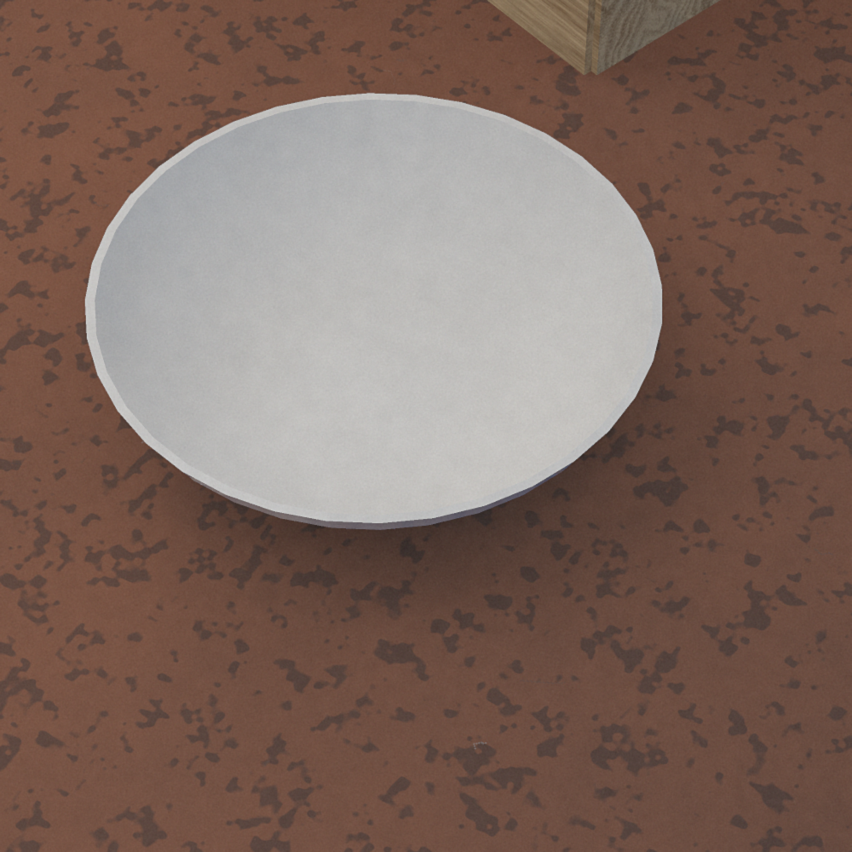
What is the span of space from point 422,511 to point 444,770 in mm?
76

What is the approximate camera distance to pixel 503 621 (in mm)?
784

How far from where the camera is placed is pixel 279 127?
2.840ft

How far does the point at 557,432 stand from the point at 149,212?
0.504 ft

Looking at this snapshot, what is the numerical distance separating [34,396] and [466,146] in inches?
6.57

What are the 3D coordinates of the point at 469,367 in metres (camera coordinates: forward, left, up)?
(0.843, -0.014, 0.019)

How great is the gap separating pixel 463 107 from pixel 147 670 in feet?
0.74

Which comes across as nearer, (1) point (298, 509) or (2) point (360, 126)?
(1) point (298, 509)

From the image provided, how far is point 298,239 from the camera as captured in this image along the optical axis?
2.856 feet

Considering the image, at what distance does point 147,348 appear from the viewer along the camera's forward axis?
2.710ft

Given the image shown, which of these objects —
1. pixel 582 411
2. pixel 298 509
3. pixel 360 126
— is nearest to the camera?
pixel 298 509

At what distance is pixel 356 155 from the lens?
2.867ft

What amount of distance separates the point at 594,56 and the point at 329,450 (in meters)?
0.20

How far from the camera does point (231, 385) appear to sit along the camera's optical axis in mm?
837

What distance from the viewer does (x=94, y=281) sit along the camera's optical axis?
0.82 metres

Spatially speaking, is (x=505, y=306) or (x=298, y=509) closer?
(x=298, y=509)

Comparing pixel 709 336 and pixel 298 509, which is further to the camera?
pixel 709 336

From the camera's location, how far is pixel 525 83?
3.063 ft

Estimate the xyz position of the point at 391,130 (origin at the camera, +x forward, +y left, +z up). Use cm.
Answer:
(87.2, 1.2, 10.0)

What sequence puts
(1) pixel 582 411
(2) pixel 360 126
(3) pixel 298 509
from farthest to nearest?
1. (2) pixel 360 126
2. (1) pixel 582 411
3. (3) pixel 298 509

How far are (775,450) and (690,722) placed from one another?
0.11m

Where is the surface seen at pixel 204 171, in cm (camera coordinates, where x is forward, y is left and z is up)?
(85.7, 7.4, 8.5)

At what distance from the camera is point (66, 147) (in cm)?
91.3
